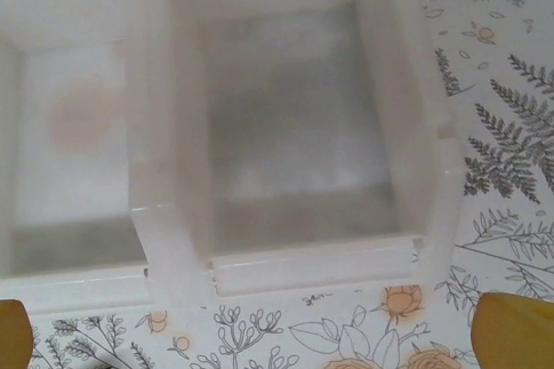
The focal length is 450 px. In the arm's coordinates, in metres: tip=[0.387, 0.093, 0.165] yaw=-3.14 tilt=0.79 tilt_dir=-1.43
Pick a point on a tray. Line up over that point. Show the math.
Tray: at (146, 105)
Going straight down, the gripper lands at: (289, 312)
Gap right in the image ≈ -0.052 m
Gap up in the image ≈ 0.084 m
Image right, in the arm's axes = (cos(yaw), sin(yaw)) = (cos(-3.14), sin(-3.14)) = (-1.000, -0.002)
Image up, in the arm's axes = (-sin(yaw), cos(yaw)) = (0.002, -1.000)
Move = gap right × image right + gap up × image up = -0.052 × (-1.000, -0.002) + 0.084 × (0.002, -1.000) = (0.052, -0.084) m
Target = tip + move = (0.387, 0.093) + (0.052, -0.084) = (0.439, 0.009) m
Distance to move = √(0.052² + (-0.084)²) = 0.099 m
Lined up before moving (within 0.02 m)? 0.099 ≥ 0.02, so no
